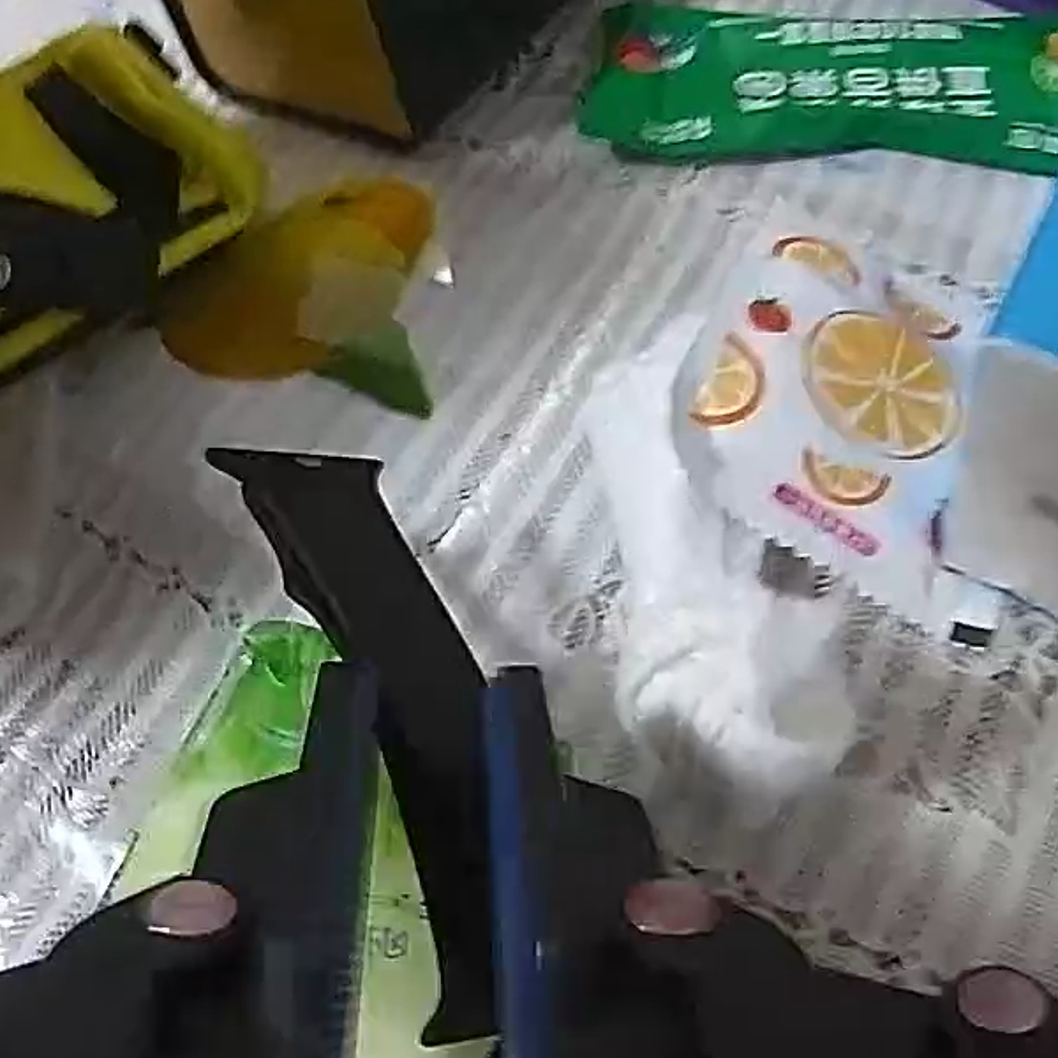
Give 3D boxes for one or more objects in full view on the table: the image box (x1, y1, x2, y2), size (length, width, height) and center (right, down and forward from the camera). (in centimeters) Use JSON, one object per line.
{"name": "white cloth", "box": [582, 321, 853, 813], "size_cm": [7.4, 3.2, 2.2], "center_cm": [2.7, 0.6, 16.0]}

